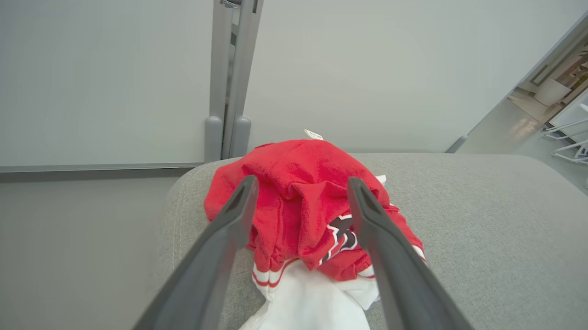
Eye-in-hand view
From the lens, the grey seat at (482, 220) is about 35.2 centimeters away.
Relative to the camera, pixel (326, 206) sits at a depth of 18.1 centimeters.
From where the picture was taken, pixel (498, 232) is about 34.3 centimeters away.
